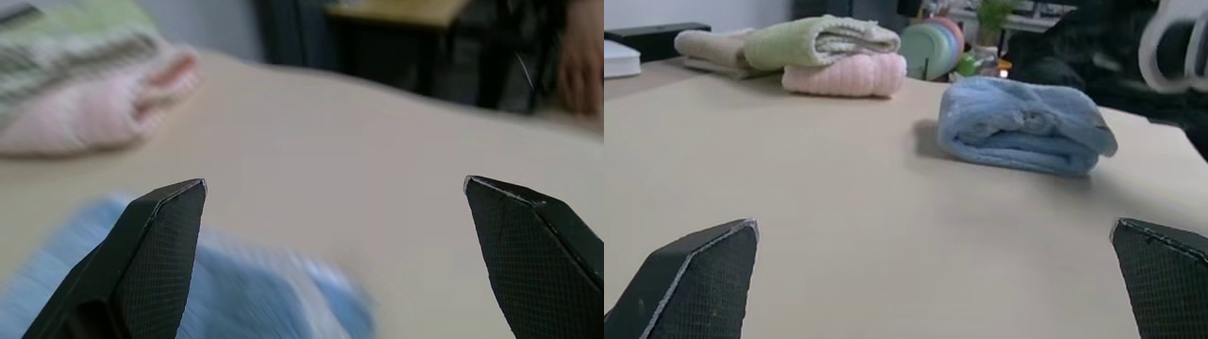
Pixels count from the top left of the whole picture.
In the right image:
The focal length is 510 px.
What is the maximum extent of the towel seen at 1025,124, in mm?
151 millimetres
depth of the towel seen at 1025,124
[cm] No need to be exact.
43 centimetres
